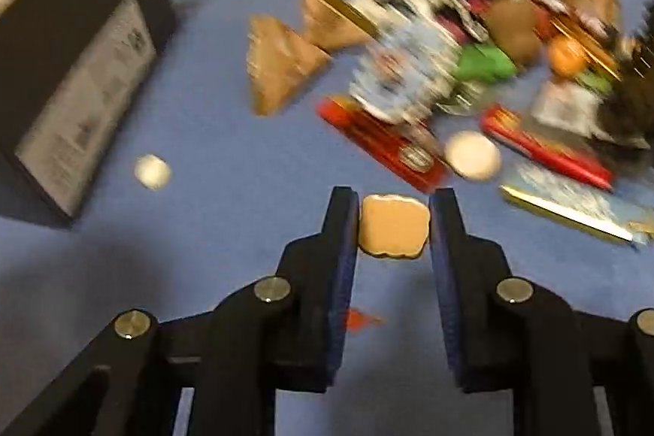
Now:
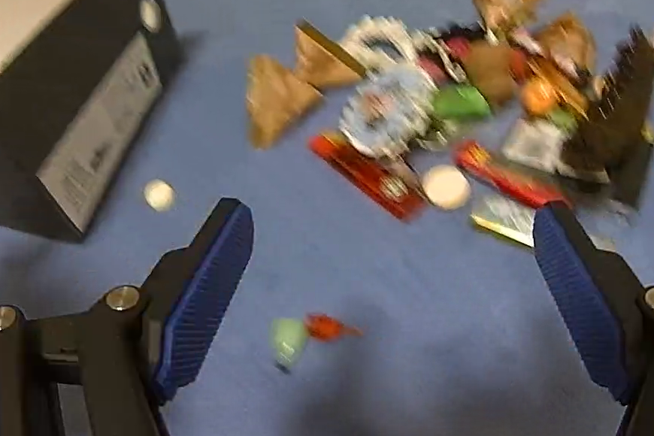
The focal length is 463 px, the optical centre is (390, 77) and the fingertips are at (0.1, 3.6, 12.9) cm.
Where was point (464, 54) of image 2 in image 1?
[484, 12]
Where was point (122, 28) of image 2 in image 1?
out of view
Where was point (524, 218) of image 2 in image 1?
[561, 188]
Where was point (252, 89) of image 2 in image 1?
[254, 52]
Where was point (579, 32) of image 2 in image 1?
out of view
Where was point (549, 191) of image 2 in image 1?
[586, 158]
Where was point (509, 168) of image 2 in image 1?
[541, 133]
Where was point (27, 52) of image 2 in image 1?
[3, 19]
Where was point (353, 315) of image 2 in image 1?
[373, 301]
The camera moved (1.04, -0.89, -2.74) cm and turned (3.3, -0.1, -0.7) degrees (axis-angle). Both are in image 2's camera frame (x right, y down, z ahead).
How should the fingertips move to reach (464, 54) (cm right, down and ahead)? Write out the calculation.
Match in image 1: (484, 12)
Lens distortion: too large to triangulate
Depth ~ 32.6 cm
Right of the camera = (x - centre x) * depth / focal length = (464 - 390) * 32.6 / 463 = 5.2 cm
Down from the camera = (y - centre y) * depth / focal length = (54 - 77) * 32.6 / 463 = -1.6 cm
Offset = (right, down, depth) - fingertips = (5.2, -1.6, 32.6) - (0.1, 3.6, 12.9) = (5.1, -5.2, 19.7) cm
Between the fingers? no
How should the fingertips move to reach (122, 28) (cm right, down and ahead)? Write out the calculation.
Match in image 1: out of view, so can't triangulate
Depth ~ 29.0 cm
Right of the camera ~ -19.2 cm
Down from the camera ~ -3.5 cm
Offset = (right, down, depth) - fingertips = (-19.2, -3.5, 29.0) - (0.1, 3.6, 12.9) = (-19.3, -7.1, 16.1) cm
Between the fingers? no
